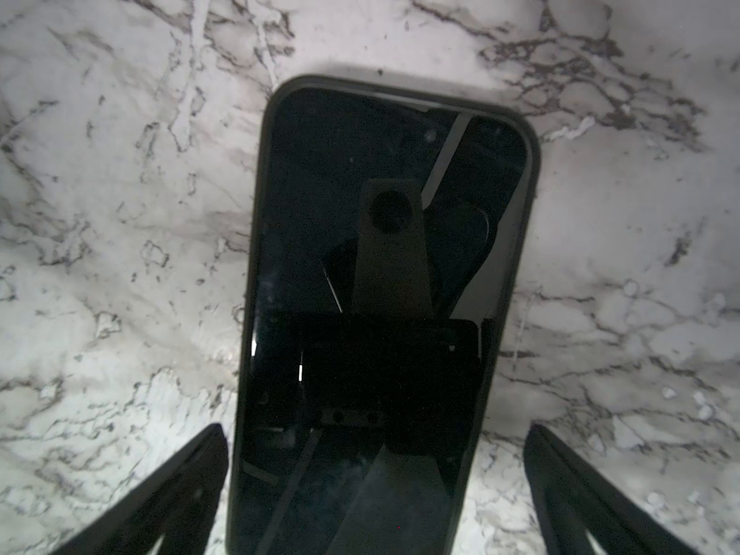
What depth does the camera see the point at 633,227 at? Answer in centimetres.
about 9.1 centimetres
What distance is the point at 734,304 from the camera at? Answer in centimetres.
about 9.3 centimetres
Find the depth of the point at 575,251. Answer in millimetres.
about 93 millimetres
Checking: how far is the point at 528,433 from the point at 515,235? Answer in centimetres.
about 6.2 centimetres
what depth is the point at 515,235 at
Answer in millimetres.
about 90 millimetres
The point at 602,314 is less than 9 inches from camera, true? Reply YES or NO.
YES
